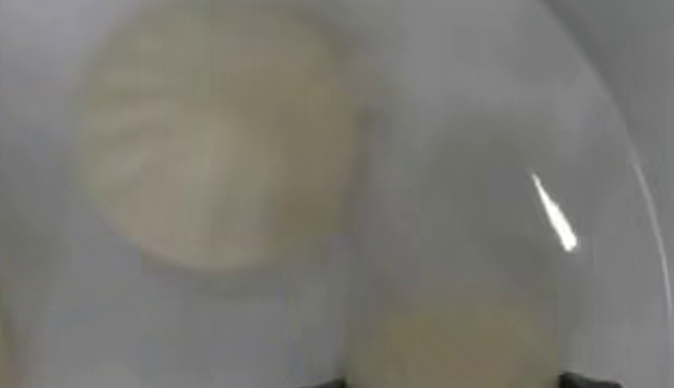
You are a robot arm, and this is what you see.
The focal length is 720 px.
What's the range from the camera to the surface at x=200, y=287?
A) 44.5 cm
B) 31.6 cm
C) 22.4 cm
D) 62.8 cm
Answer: C)
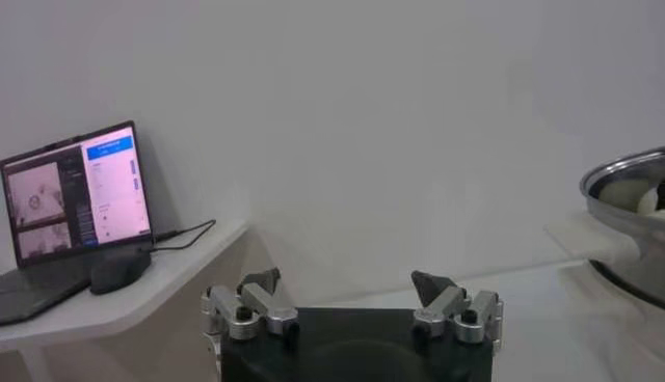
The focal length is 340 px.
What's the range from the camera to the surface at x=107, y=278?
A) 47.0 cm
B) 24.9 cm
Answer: A)
